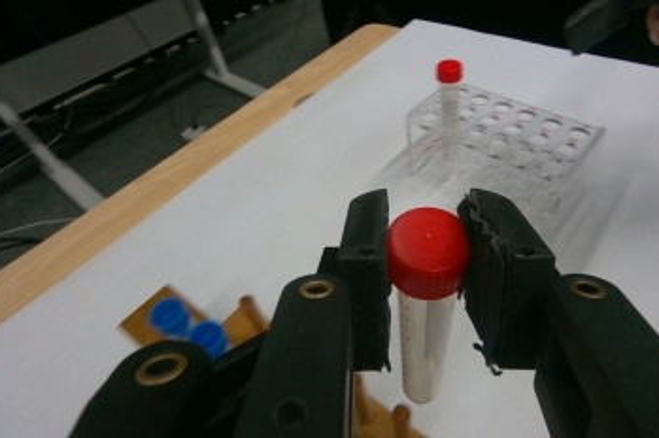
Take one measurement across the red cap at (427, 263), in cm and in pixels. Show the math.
Real span ≈ 2.0 cm
Edges: (427, 208), (427, 299)
Span in pixels = 299 − 208 = 91 px
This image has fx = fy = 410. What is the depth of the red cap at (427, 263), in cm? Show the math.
Distance from the camera = focal length × real span / span in pixels = 410 × 2.0 / 91 = 9.0 cm
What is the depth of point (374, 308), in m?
0.078
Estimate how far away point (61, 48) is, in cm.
138.1
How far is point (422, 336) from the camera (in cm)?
10.5
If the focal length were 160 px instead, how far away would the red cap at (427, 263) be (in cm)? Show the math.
Distance from the camera = focal length × real span / span in pixels = 160 × 2.0 / 91 = 3.5 cm
